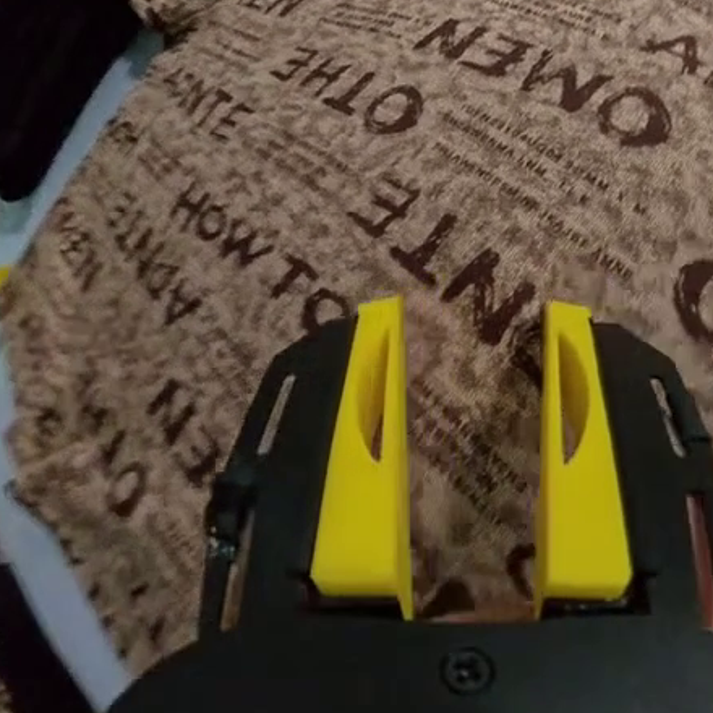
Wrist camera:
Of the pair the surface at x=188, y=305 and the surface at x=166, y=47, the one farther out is the surface at x=166, y=47.
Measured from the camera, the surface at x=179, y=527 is 24.3 cm away.
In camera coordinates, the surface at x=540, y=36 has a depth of 19.3 cm.
